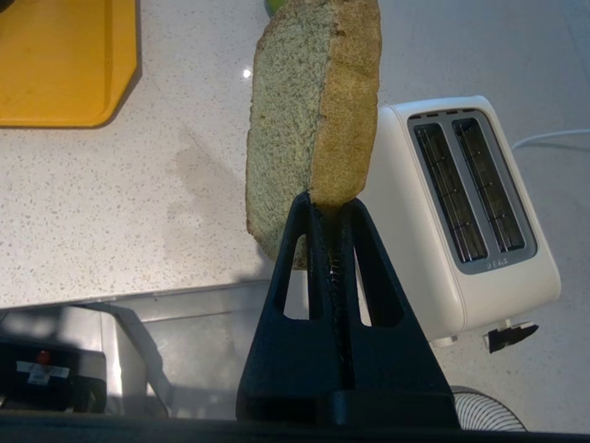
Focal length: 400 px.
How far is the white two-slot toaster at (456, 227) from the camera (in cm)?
34.1
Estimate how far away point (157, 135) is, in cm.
46.6
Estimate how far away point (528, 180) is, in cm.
58.6
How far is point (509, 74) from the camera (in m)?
0.630
